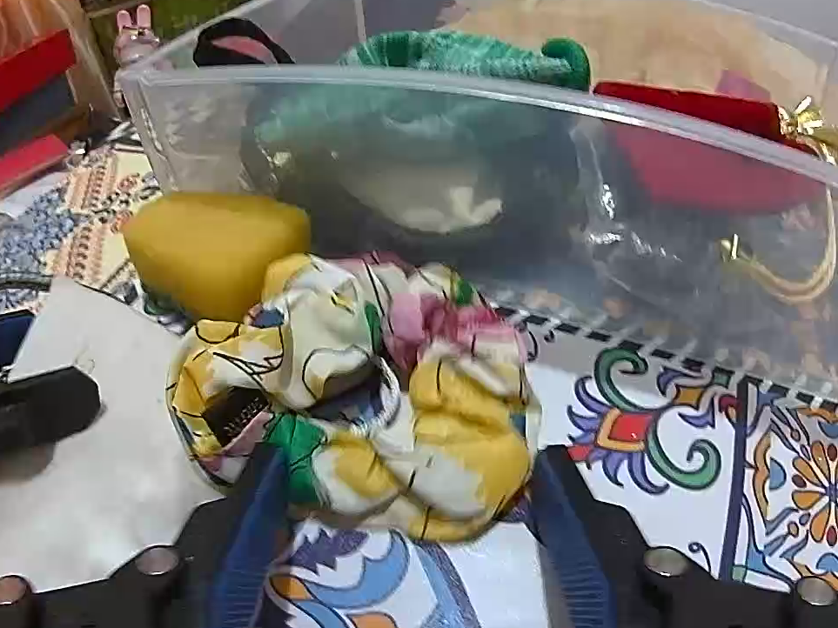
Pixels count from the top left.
Operator: Does nudging the yellow sponge toward the left edge of the picture mean closing in on the floral scrunchie sideways?
Robot: no
Operator: Would swinging the camera left bring the red pouch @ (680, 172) closer to the middle of the image?
Robot: no
Operator: Of the left or right border of the picture, which does the red pouch sit nearer to?
Robot: right
Operator: If a crop mistakenly cut the yellow sponge out of the photo, which half was kept, right or left?
Robot: right
